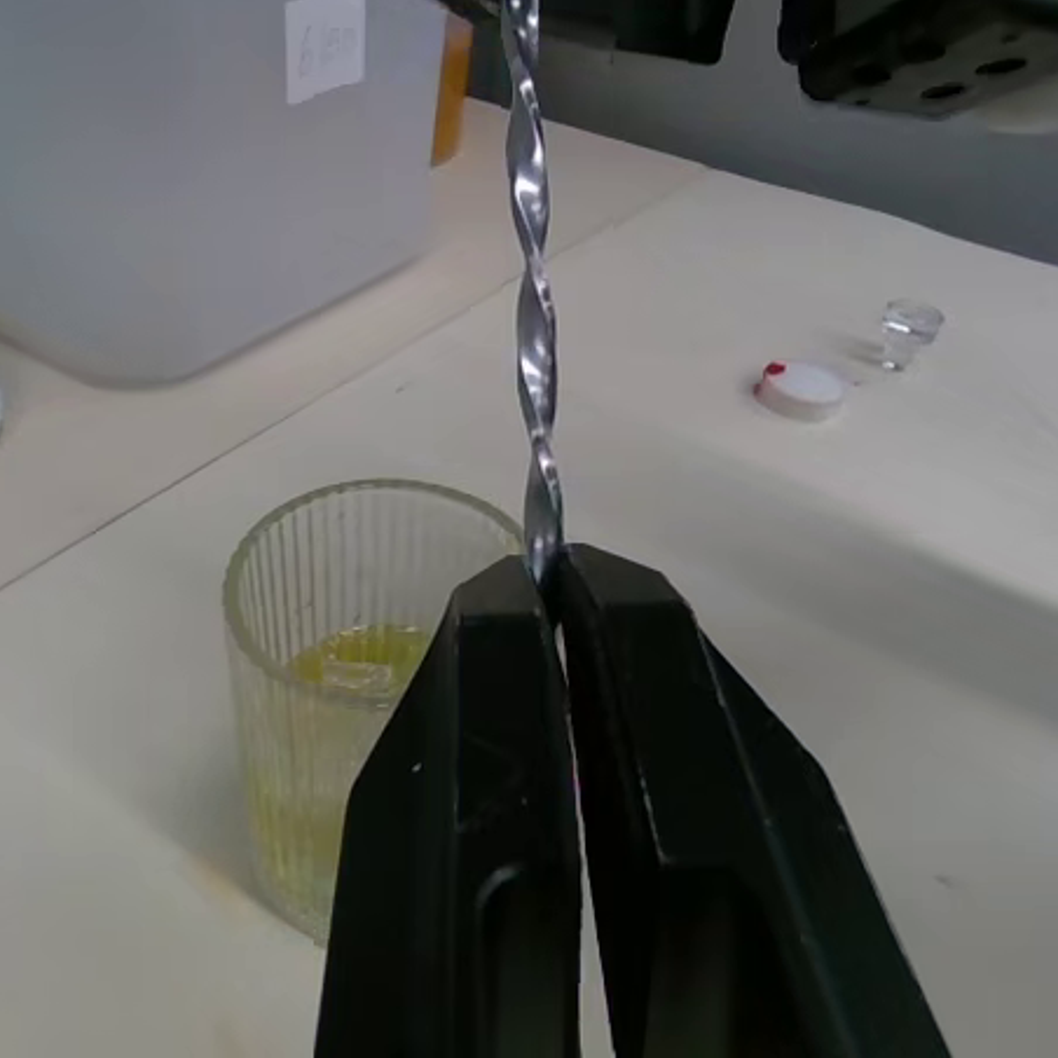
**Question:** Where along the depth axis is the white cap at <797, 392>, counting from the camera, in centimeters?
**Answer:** About 43.0cm from the camera.

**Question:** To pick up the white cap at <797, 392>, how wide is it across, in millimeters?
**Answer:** My estimate is 42mm.

